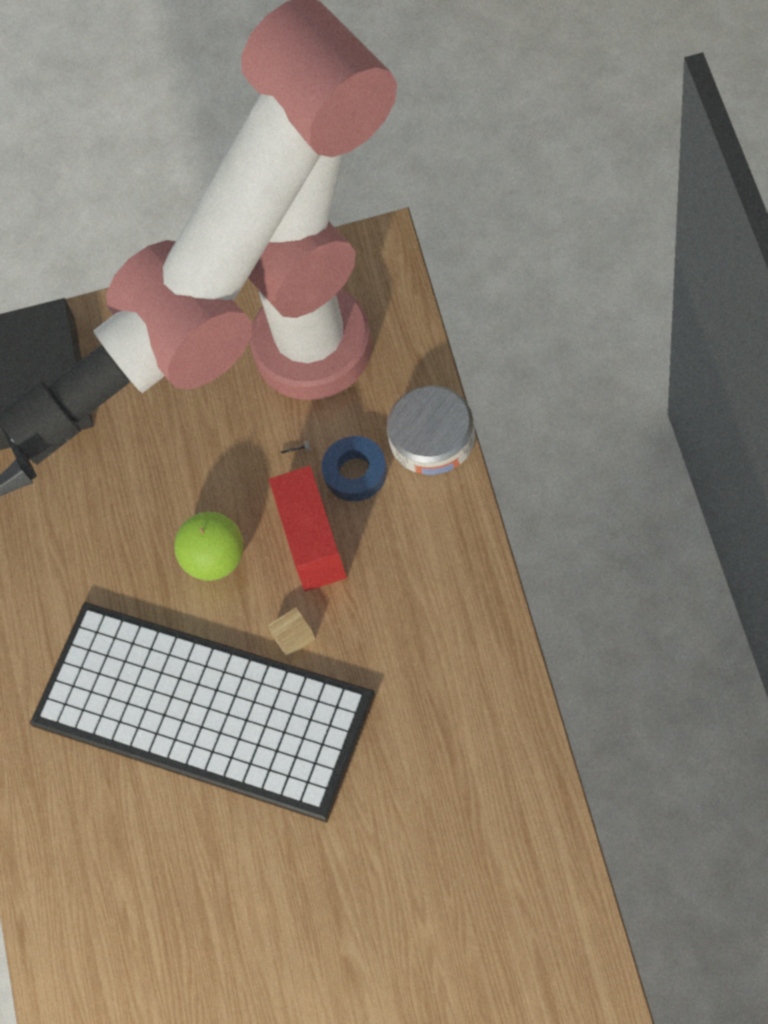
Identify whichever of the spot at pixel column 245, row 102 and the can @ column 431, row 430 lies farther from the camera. the spot at pixel column 245, row 102
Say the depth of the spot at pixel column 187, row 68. 2.98m
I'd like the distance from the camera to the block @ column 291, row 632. 1.83m
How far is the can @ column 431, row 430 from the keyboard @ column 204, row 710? 0.35m
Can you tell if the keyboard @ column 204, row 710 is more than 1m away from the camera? yes
